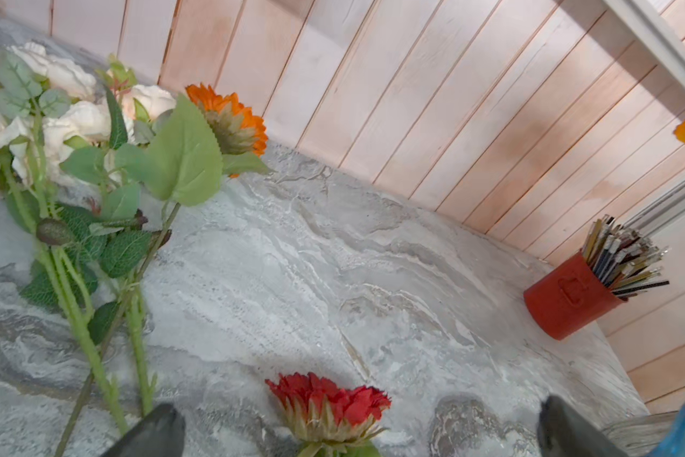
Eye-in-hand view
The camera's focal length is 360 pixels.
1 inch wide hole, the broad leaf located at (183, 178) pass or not No
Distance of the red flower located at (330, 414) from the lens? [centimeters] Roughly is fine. 24 centimeters
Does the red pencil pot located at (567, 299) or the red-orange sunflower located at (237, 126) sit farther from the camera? The red pencil pot
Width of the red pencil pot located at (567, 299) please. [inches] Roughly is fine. 4 inches
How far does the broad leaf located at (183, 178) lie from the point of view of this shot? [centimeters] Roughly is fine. 33 centimeters
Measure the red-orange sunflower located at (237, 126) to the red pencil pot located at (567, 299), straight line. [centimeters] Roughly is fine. 53 centimeters
